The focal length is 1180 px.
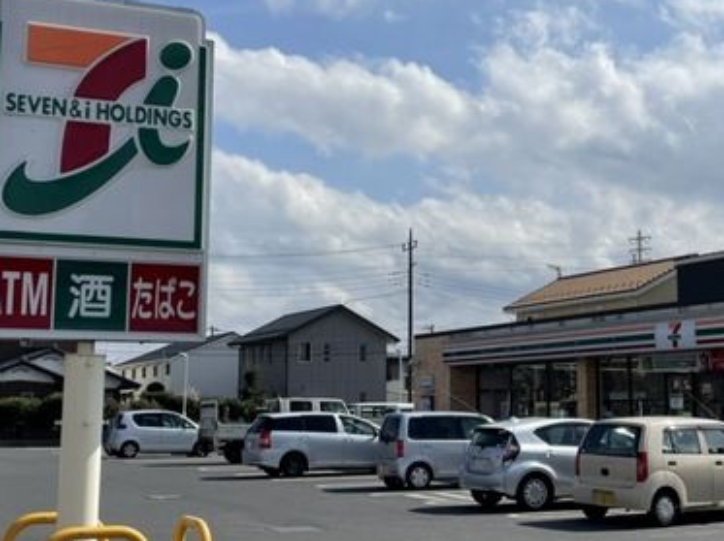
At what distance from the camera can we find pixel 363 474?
31508 mm

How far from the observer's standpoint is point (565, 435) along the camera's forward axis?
21.1 metres

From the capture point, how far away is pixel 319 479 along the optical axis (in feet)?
94.6

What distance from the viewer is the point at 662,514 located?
17828 millimetres

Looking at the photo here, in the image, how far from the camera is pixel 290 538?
16022 mm

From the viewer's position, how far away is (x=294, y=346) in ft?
240

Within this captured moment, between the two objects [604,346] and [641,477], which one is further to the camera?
[604,346]

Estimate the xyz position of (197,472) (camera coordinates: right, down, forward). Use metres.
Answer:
(-4.49, 5.48, 32.57)

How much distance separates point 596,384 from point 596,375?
248mm

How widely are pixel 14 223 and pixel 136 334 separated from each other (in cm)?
123

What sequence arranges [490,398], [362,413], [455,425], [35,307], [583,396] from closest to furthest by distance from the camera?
[35,307] < [455,425] < [583,396] < [490,398] < [362,413]

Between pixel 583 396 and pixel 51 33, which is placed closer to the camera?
pixel 51 33

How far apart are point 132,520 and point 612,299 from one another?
34.7m

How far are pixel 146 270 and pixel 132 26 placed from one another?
6.45 feet

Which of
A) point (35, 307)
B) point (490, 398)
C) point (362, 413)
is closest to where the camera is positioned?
point (35, 307)

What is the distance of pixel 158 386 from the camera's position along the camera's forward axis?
74.5 metres

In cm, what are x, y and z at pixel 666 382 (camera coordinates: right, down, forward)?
(725, 268, 2815)

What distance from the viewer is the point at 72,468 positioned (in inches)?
345

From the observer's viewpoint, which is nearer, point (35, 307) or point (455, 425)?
point (35, 307)

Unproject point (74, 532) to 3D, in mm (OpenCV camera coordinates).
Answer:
(-1968, 1794, 8240)

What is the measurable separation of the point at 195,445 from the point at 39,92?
112ft

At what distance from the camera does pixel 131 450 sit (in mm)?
41782

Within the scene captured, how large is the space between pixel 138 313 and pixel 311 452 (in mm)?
20881
